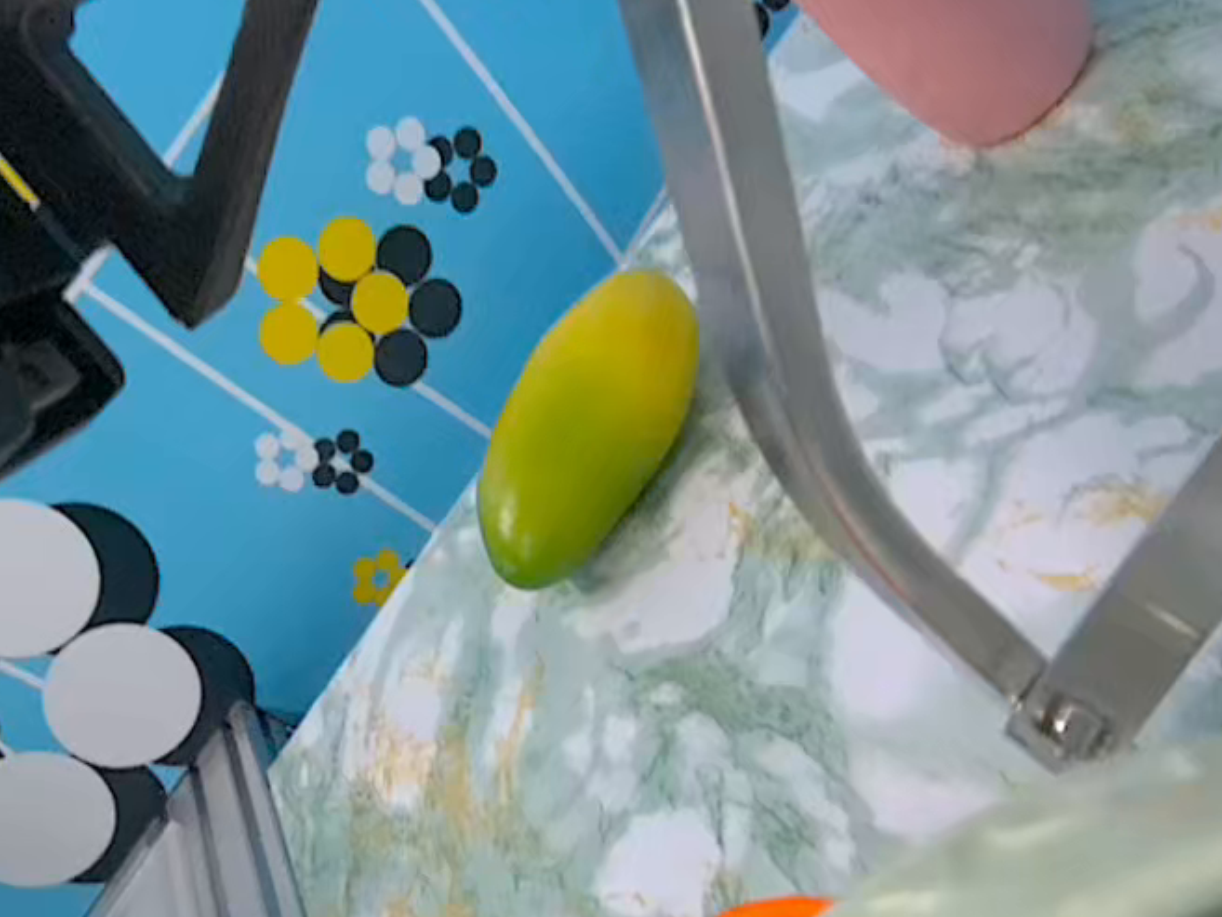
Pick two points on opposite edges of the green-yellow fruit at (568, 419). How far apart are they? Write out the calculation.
Actual size: about 6.0 cm
Endpoints: (512, 388), (657, 469)
Size in the image = sqrt((657 - 512)^2 + (469 - 388)^2) = 166 px
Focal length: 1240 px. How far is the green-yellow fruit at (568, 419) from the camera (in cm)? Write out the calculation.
Distance = focal length * actual size / size in the image = 1240 * 6.0 / 166 = 44.8 cm
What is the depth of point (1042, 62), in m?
0.39
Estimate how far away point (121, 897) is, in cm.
66.5
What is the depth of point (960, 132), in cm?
40.9
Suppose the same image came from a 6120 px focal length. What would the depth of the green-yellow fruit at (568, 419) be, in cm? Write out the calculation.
Distance = focal length * actual size / size in the image = 6120 * 6.0 / 166 = 221.2 cm
